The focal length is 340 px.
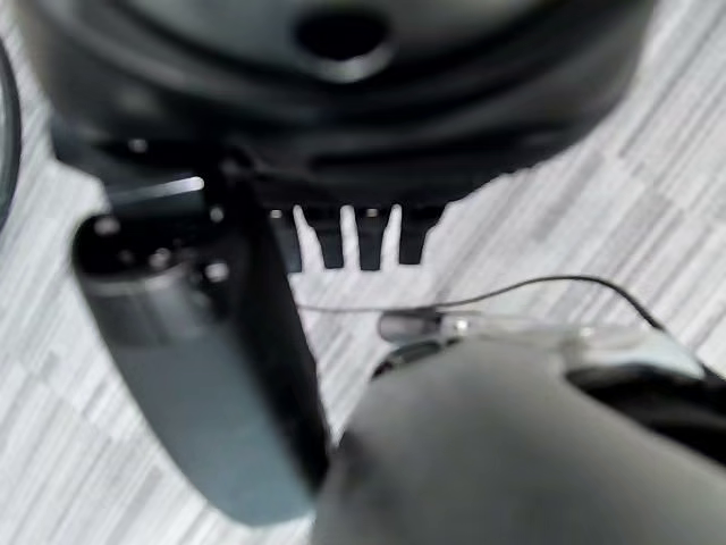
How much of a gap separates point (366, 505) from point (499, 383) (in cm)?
4.2

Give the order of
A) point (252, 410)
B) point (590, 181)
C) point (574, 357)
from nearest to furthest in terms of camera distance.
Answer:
point (252, 410) < point (574, 357) < point (590, 181)

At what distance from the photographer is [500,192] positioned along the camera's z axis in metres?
0.622

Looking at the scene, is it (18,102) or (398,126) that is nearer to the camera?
(398,126)

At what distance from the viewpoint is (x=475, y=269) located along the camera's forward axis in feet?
2.061

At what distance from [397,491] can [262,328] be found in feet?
0.132

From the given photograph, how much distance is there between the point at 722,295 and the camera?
0.580 meters

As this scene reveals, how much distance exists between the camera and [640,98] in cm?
59.0

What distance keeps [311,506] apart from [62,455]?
0.993 m

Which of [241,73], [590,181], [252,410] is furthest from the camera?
[590,181]

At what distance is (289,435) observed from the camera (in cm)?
7.5

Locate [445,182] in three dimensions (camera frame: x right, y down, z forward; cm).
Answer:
(1.5, -1.8, 6.1)

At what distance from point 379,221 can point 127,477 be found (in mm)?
911

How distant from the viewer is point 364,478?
75 millimetres

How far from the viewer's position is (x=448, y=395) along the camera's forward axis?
0.087 meters

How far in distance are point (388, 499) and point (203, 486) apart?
0.046m

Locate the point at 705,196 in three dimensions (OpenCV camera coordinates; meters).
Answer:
(0.592, -0.148, 0.585)

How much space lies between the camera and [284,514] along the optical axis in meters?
0.087

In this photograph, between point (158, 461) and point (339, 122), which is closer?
point (339, 122)

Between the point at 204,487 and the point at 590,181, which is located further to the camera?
the point at 590,181

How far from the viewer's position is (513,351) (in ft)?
0.330

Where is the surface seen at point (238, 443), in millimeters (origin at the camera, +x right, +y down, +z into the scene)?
(-26, 34, 74)

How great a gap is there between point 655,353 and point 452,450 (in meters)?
0.073
